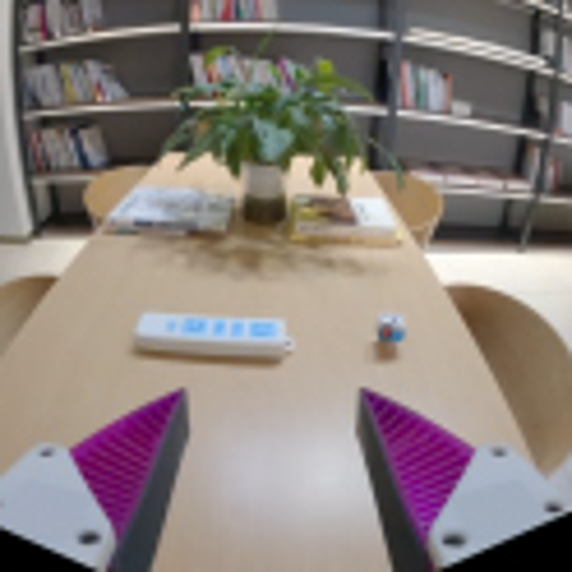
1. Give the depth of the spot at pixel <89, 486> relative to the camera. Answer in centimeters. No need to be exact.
9 cm
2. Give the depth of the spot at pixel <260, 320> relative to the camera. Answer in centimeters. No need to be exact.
54 cm
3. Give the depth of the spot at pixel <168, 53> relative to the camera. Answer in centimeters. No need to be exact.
197 cm
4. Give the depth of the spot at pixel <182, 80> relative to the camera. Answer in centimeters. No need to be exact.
191 cm
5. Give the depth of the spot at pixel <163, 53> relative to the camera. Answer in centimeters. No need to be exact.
197 cm
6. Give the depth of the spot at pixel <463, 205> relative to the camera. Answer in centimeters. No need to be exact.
254 cm
